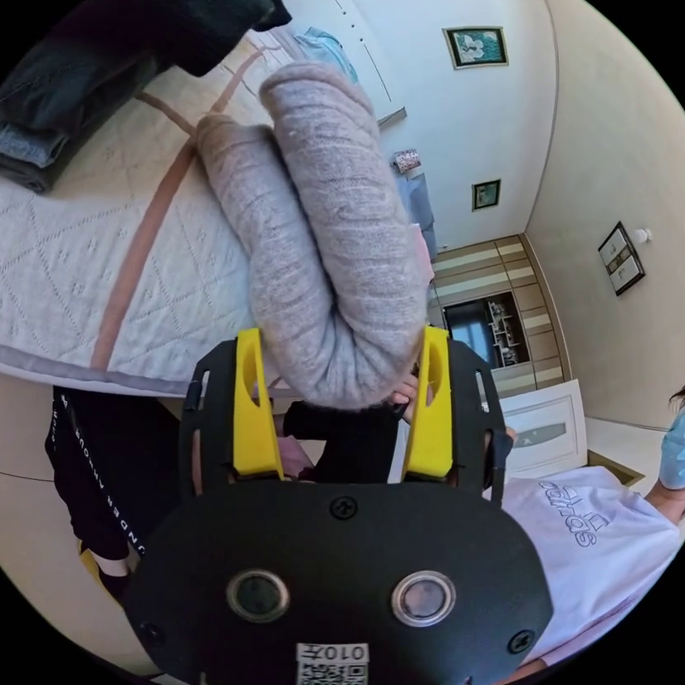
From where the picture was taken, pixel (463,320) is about 4.1 m away.
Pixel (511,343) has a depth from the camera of 3.7 m.
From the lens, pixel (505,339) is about 3.8 m away.
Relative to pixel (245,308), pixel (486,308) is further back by 3.8 m.
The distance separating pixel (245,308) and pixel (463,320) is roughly 4.6 m.
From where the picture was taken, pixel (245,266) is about 0.2 m away.
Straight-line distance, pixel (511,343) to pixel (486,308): 0.8 m.
